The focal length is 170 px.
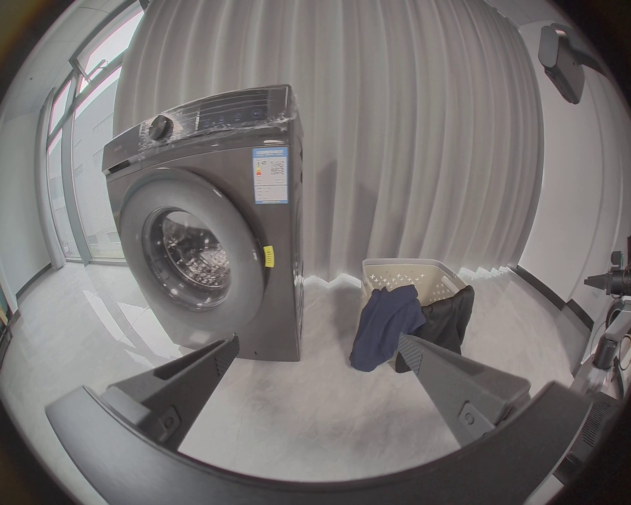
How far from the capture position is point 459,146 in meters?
0.72

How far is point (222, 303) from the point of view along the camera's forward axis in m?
0.43

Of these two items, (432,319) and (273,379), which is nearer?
(432,319)

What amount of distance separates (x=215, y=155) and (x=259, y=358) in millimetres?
672

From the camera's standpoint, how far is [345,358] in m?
0.62

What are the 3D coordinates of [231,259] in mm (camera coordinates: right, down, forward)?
(-184, 15, 357)

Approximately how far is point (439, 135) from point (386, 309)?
0.98 metres

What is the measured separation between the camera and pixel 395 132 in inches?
28.81

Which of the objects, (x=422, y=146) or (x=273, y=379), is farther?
(x=422, y=146)

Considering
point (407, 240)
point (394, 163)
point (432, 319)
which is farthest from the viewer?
point (407, 240)

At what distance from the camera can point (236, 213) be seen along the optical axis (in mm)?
309

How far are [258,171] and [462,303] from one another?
0.67 meters

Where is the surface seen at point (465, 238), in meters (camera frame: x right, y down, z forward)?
(1.086, -0.098, 0.988)

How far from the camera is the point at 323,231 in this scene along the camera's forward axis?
3.128 feet

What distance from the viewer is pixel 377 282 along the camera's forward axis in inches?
27.14

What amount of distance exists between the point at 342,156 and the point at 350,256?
594 millimetres

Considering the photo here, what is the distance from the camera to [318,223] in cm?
95.9

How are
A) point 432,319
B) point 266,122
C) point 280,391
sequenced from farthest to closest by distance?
point 280,391 > point 432,319 > point 266,122

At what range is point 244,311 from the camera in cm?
40.6

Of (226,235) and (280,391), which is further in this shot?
(280,391)

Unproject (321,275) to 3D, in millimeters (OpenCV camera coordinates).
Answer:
(42, 145, 1078)

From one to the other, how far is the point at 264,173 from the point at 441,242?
1.17 metres

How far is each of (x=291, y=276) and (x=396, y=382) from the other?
56.5cm
